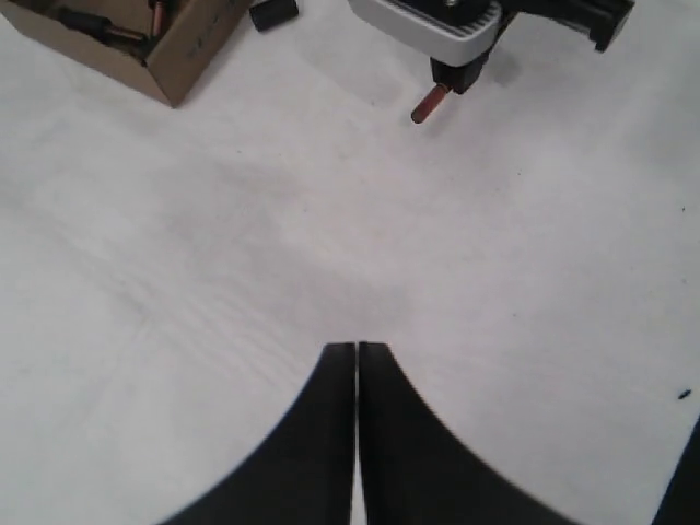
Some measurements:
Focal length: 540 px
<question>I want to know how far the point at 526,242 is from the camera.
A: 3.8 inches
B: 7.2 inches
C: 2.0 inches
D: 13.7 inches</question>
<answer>D</answer>
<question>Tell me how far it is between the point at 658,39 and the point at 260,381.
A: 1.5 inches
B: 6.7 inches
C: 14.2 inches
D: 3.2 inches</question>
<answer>C</answer>
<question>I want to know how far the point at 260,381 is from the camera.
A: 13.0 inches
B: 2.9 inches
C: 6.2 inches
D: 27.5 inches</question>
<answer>A</answer>
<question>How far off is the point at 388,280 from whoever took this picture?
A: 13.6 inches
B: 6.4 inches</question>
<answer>A</answer>
